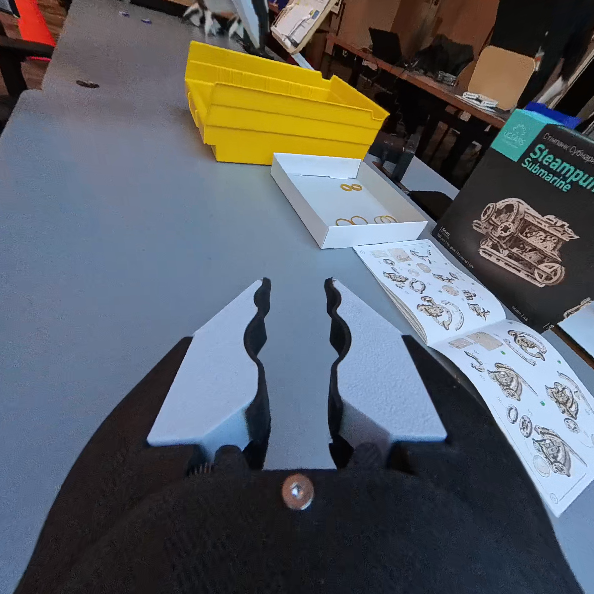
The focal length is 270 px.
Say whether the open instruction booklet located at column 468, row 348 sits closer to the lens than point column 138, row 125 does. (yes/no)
yes
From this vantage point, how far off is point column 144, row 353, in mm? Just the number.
201
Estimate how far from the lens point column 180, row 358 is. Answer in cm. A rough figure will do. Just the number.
9
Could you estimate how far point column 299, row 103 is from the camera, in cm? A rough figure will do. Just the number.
39
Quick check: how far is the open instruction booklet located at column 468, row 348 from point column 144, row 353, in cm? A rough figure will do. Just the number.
29
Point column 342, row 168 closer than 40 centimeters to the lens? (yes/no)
no
